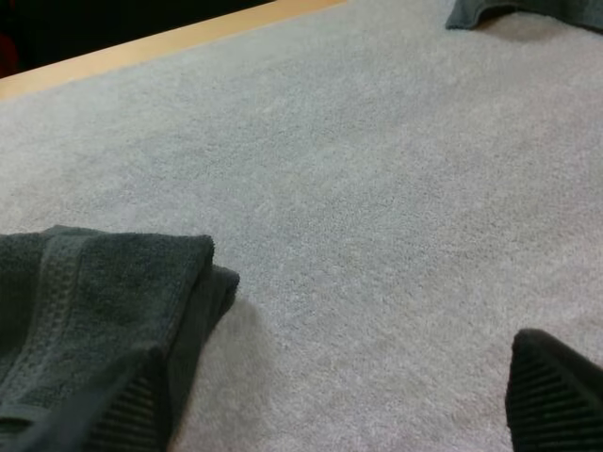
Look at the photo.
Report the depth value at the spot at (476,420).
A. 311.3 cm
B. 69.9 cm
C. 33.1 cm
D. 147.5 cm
C
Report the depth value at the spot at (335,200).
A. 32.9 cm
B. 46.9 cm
B
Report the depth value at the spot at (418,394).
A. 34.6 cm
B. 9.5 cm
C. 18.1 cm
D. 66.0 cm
A
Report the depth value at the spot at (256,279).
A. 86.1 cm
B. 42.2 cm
B
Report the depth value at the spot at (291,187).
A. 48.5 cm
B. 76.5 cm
A
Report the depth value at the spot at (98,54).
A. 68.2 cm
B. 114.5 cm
A
